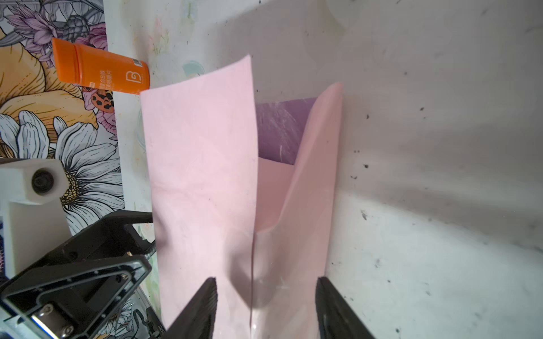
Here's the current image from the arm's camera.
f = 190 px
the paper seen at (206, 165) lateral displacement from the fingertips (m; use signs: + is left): +0.03
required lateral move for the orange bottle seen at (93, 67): left
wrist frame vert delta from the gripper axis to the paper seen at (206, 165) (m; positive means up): +0.05
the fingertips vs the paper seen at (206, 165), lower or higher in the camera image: lower
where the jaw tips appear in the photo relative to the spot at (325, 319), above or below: above
